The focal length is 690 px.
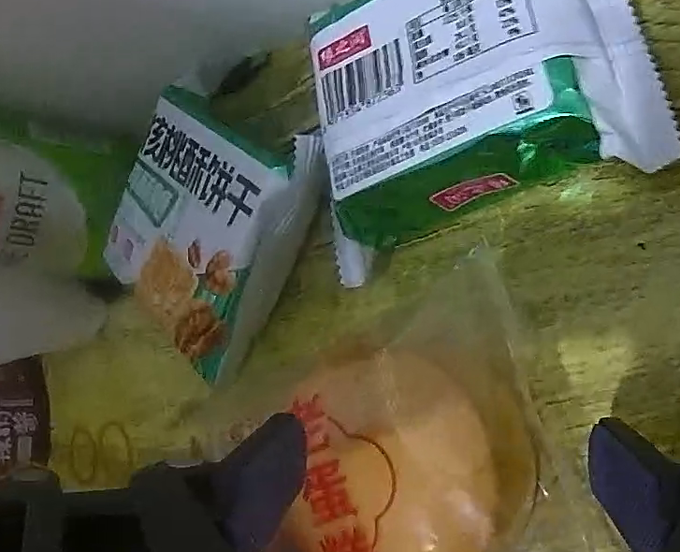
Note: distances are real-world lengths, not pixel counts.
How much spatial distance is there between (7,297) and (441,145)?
0.21 meters

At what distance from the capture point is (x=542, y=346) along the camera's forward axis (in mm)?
183

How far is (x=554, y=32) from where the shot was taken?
0.515ft

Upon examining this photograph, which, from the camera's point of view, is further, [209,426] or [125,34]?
[209,426]

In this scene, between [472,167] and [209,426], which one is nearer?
[472,167]

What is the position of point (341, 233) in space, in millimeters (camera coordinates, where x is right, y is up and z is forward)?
(0, 12, 207)

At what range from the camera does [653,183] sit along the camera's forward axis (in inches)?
6.50

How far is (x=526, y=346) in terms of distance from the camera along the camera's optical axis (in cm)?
18.6

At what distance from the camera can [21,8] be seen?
0.21m

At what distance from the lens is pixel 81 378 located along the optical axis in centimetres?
34.3

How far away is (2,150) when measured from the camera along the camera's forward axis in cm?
24.6

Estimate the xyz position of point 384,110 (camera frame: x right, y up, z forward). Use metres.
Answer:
(0.012, 0.044, 0.185)

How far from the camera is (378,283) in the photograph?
0.724 feet

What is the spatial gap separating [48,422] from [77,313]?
0.293 ft

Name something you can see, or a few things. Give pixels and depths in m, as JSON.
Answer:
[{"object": "cake", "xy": [415, 447], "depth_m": 0.162}]

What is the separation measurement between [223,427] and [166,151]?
107 mm

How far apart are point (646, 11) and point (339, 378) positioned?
12.8 centimetres

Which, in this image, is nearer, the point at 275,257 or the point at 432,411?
the point at 432,411
